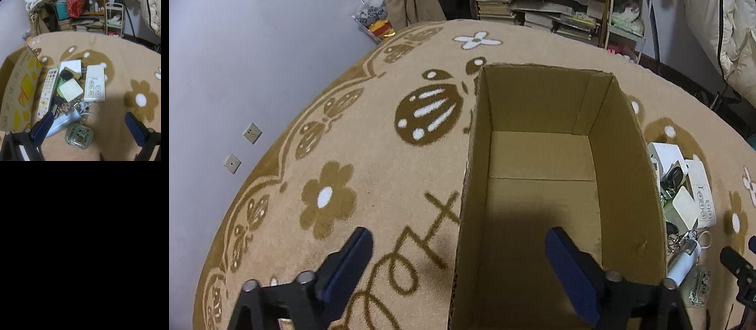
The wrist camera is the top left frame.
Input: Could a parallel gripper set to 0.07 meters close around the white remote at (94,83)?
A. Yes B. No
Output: A. Yes
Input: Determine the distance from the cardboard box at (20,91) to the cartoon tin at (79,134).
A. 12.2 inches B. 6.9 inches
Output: B. 6.9 inches
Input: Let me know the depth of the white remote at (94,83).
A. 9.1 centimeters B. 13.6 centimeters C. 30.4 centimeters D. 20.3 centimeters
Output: D. 20.3 centimeters
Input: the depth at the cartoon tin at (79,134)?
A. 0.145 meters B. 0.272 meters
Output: A. 0.145 meters
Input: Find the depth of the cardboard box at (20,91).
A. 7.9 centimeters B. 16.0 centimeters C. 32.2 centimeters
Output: B. 16.0 centimeters
